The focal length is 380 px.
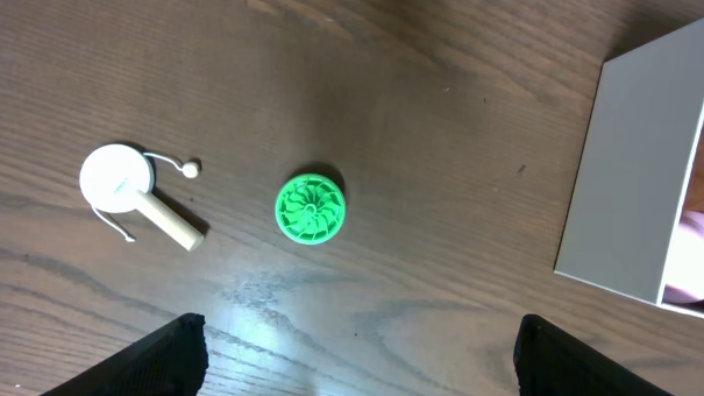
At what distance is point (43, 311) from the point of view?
0.284m

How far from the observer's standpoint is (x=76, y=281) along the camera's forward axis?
0.286 metres

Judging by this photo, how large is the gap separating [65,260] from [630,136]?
0.432 metres

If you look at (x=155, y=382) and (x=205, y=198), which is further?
(x=205, y=198)

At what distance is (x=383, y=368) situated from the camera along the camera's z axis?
12.19 inches

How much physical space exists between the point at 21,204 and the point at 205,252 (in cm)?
13.9

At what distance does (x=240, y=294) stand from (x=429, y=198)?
0.170m

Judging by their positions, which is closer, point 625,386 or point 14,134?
point 625,386

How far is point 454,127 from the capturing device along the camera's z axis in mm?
312

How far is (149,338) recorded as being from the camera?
3.09 inches

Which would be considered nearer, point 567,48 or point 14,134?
point 14,134

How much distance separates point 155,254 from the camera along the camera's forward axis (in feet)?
0.955

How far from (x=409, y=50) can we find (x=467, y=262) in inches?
7.13

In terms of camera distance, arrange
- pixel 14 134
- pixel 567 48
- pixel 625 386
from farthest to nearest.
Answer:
pixel 567 48 → pixel 14 134 → pixel 625 386

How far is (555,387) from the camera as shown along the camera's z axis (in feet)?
0.237

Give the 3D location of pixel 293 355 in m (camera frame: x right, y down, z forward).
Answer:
(-0.047, 0.127, 0.303)

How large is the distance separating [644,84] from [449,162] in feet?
0.491

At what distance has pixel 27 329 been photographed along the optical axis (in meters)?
0.283

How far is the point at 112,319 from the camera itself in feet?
0.948

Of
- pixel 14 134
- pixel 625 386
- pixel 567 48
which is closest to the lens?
pixel 625 386

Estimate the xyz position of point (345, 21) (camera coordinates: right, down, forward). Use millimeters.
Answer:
(-6, -141, 302)

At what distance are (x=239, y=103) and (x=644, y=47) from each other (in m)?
0.313

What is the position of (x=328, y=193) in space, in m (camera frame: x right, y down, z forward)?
(-0.017, -0.003, 0.279)
